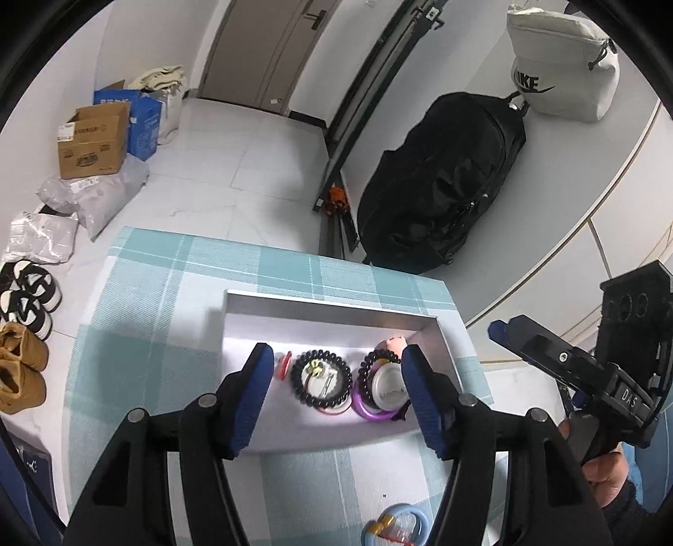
Give the 3D distance separating pixel (497, 310) and pixel (458, 89). (in cm) Digits only. -> 66.5
Pixel (166, 213) or pixel (200, 292): which one is nearer the camera? -> pixel (200, 292)
What distance separates pixel (218, 103) from the camera, in cm? Digits only. -> 162.2
Pixel (203, 140) and pixel (458, 89): which one is nearer to the camera? -> pixel (458, 89)
